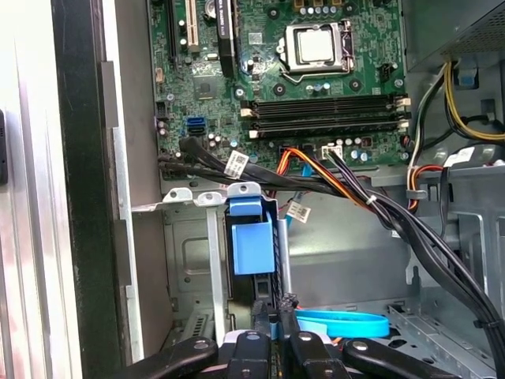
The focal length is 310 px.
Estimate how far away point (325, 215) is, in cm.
32.0
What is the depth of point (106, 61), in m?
0.147
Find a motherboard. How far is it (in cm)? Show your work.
Position in the image: (258, 78)
Opposite edges: (154, 84), (404, 84)
Apparent size = 404 − 154 = 250 px
Actual size ≈ 24.3 cm
Depth = focal length × actual size ÷ apparent size = 310 × 24.3 ÷ 250 = 30.1 cm
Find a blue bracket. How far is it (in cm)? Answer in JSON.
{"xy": [251, 238], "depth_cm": 16.1}
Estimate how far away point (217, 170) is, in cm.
23.9
